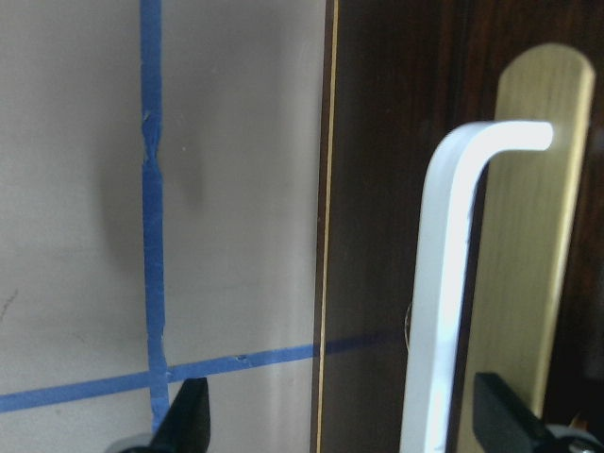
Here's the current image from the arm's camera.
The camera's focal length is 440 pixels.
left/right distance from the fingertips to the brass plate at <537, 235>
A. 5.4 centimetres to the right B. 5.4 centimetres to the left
A

